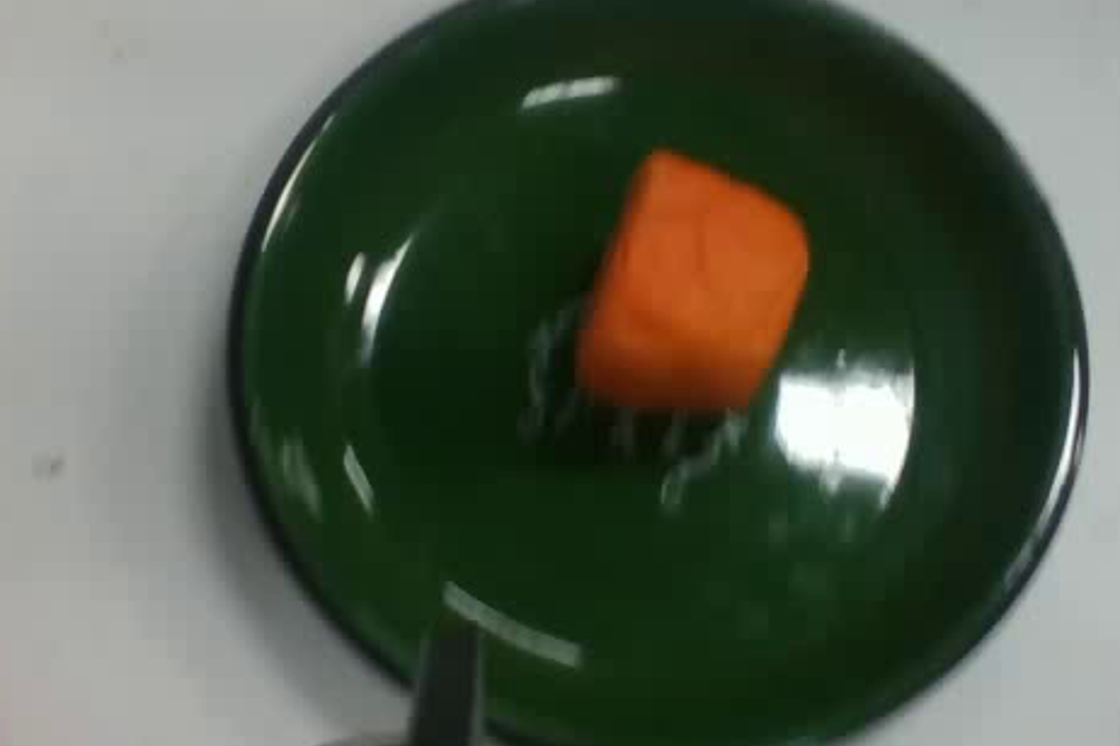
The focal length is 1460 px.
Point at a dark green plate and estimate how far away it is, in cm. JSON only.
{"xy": [696, 589], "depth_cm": 38.3}
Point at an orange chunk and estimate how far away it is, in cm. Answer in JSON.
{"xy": [704, 274], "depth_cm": 36.4}
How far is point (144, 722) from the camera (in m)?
0.370
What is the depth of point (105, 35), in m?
0.426
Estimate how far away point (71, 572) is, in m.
0.380
